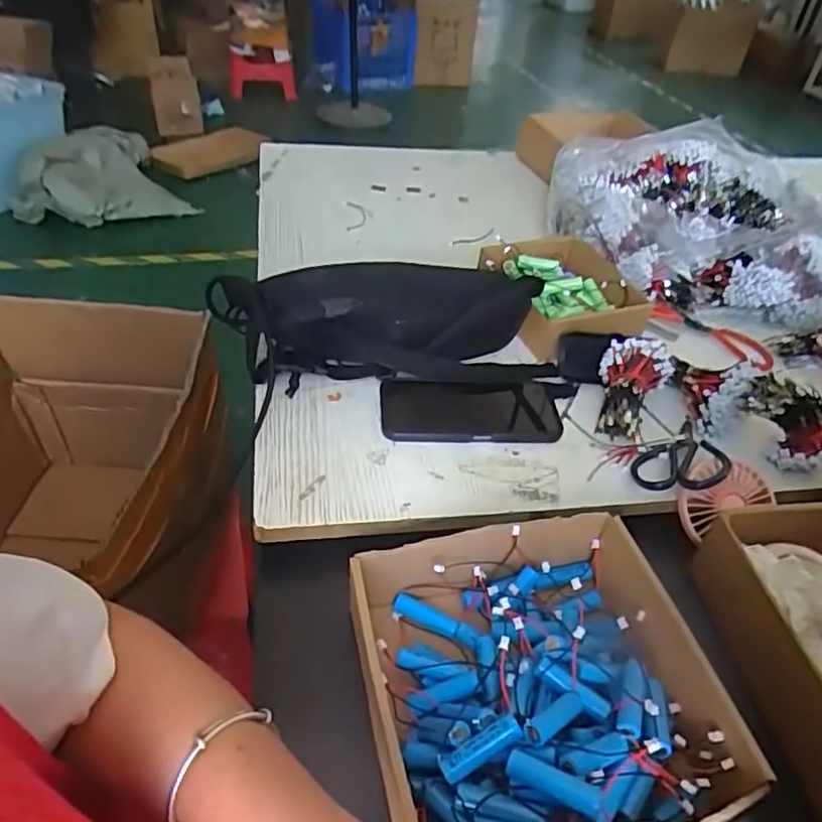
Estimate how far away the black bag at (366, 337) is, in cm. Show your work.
Endpoints: (223, 312), (539, 293)
True size ≈ 32.5 cm
Size in pixels = √((539 − 223)² + (312 − 293)²) = 317 px
Focal length ≈ 640 px
Depth = focal length × true size / size in pixels = 640 × 32.5 / 317 = 65.6 cm
